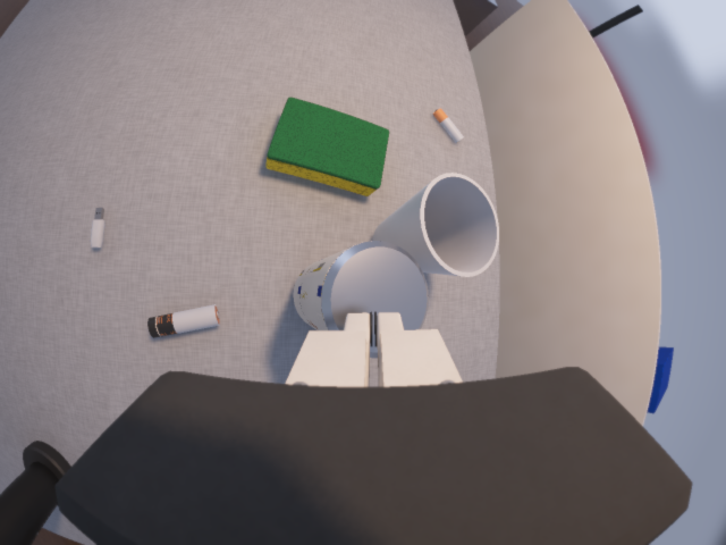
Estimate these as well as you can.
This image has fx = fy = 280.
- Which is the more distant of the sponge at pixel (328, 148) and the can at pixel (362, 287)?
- The sponge is more distant.
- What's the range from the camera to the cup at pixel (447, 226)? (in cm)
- 25.8 centimetres from the camera.
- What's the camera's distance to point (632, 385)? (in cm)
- It's about 31.4 centimetres away.
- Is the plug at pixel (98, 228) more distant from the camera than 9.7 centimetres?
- Yep.
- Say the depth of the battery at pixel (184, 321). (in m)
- I'd say 0.200 metres.
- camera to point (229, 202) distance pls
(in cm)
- Depth: 23.6 centimetres.
